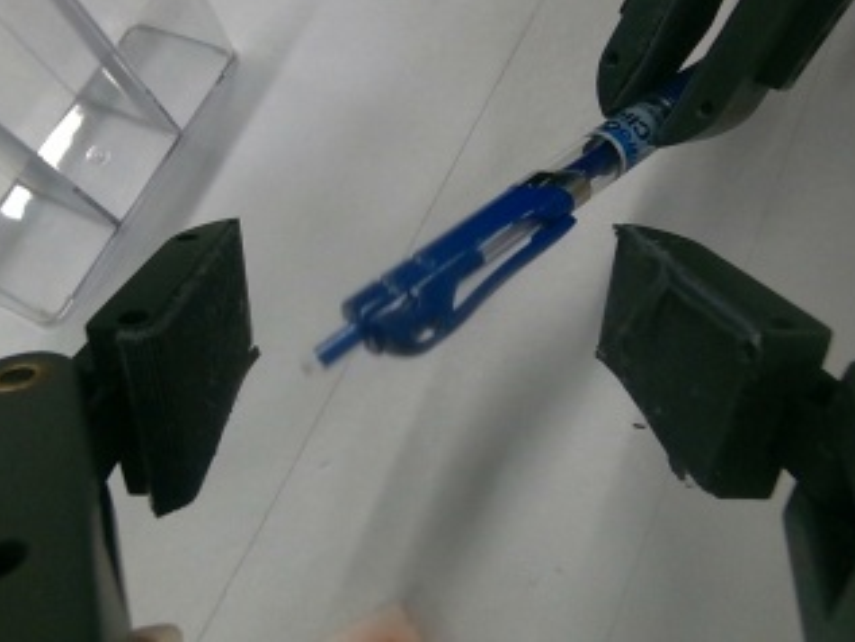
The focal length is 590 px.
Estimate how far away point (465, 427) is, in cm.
16.5
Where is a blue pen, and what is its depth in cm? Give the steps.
Location: (414, 306)
Endpoints: (492, 199), (532, 257)
Size in the image = √((532 - 492)² + (257 - 199)²) = 70 px
Actual size ≈ 1.4 cm
Distance = focal length × actual size / size in the image = 590 × 1.4 / 70 = 11.8 cm
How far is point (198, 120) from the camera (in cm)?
22.3
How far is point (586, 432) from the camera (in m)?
0.16
